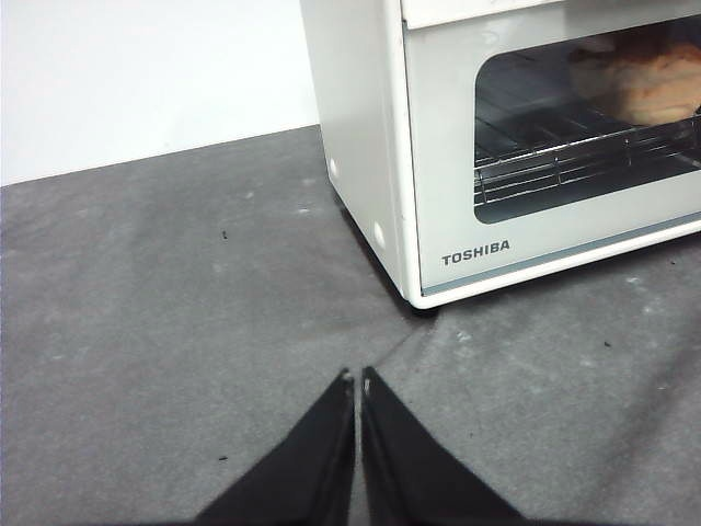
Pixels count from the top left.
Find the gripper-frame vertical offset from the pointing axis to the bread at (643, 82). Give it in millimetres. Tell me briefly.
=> Move 69 millimetres up.
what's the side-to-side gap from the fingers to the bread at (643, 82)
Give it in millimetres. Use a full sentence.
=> The side offset from the fingertips to the bread at (643, 82) works out to 161 millimetres right.
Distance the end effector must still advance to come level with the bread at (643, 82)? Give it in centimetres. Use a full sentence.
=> The approach depth from the fingertips to the bread at (643, 82) is about 18.5 centimetres.
